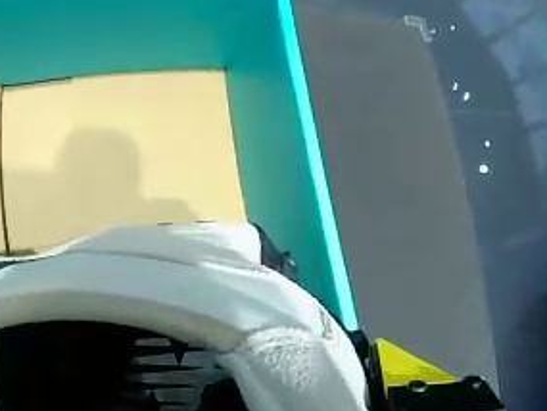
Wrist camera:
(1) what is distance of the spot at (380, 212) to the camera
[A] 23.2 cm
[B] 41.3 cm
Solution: B
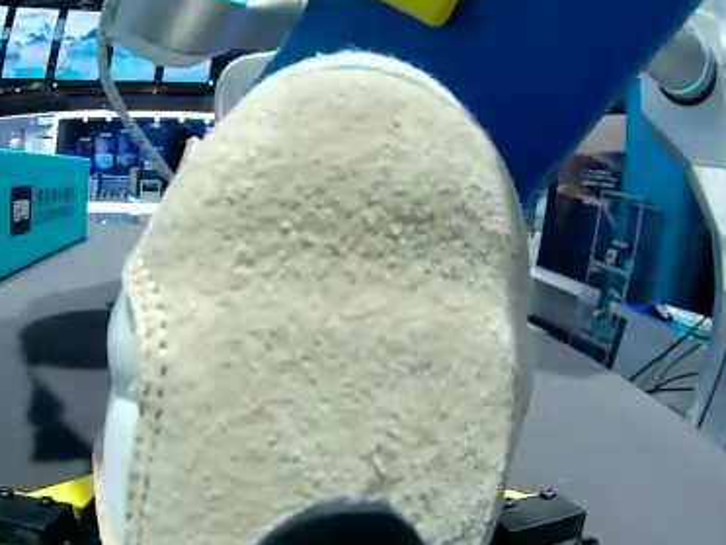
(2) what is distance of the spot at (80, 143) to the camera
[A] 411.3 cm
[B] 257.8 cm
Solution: A
